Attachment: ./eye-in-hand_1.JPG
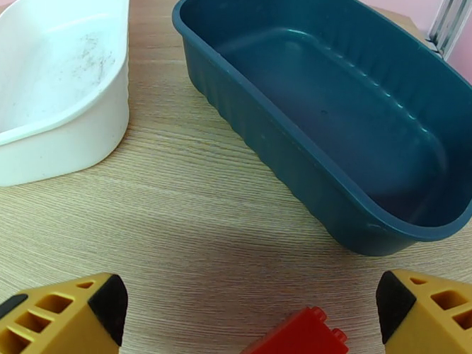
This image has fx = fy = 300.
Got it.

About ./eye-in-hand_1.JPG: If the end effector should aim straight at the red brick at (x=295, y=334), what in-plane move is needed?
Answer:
1.9 centimeters right, 3.8 centimeters down
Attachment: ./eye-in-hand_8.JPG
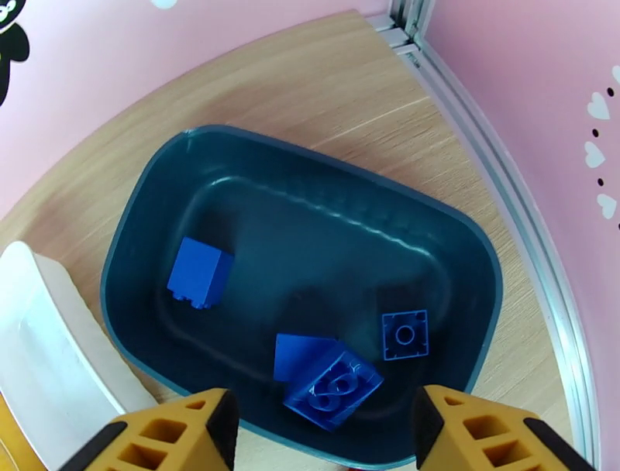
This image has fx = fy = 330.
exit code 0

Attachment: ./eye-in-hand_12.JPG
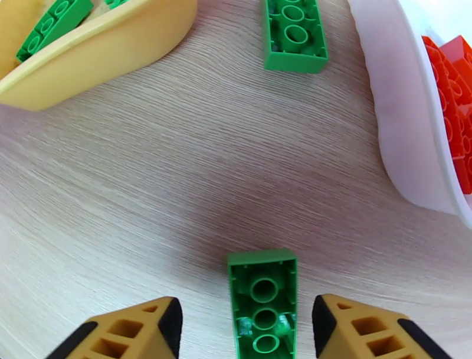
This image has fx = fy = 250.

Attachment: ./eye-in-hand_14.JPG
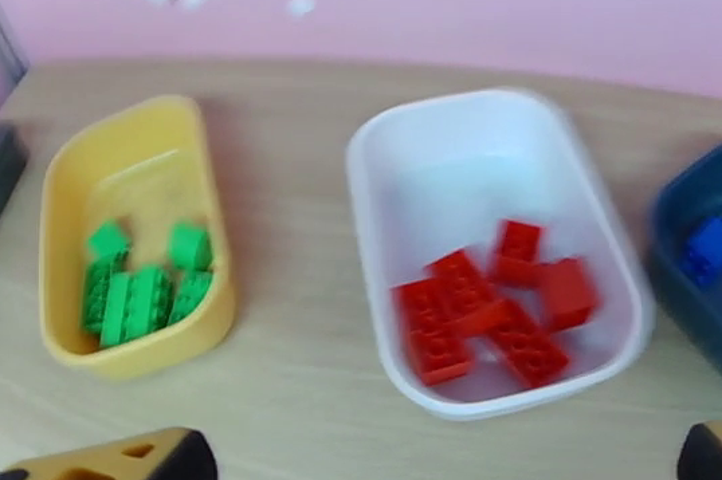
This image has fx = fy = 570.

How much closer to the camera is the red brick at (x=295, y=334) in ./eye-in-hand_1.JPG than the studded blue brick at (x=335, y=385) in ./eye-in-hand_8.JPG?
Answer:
6.8 centimeters
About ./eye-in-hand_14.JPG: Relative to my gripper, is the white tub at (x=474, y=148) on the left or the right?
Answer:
right
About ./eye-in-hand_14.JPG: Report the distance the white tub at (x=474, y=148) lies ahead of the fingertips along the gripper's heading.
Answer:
38.4 centimeters
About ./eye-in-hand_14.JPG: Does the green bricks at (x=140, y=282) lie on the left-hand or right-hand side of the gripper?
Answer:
left
